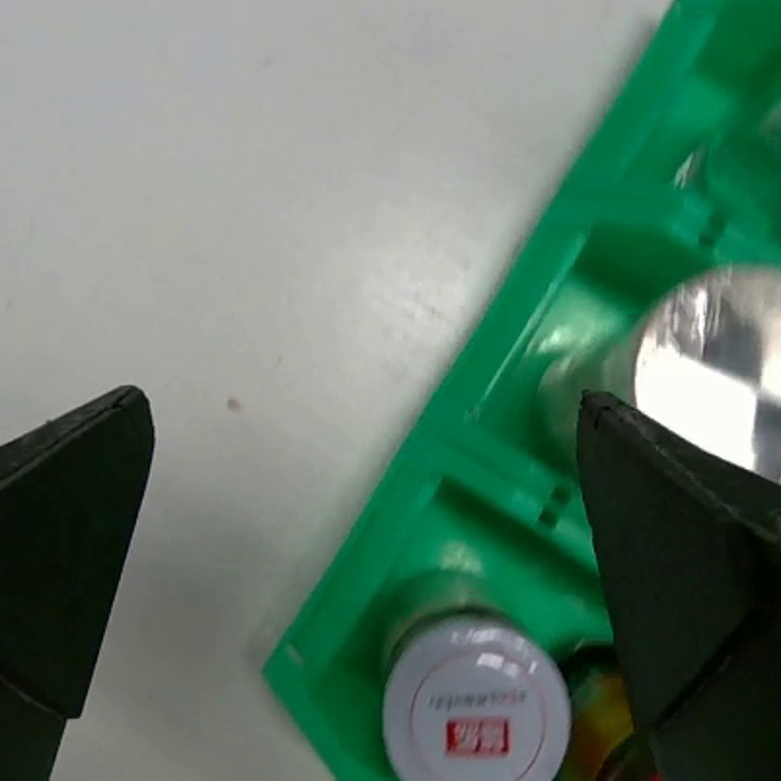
Question: If we only count the gripper's forward direction, how far is the silver lid from the fingertips?
Answer: approx. 3.7 centimetres

Question: Exercise: find the lateral displacement from the fingertips to the white-lidded jar.
Answer: right: 3.3 centimetres

Question: Align with the silver lid: left or right?
Answer: right

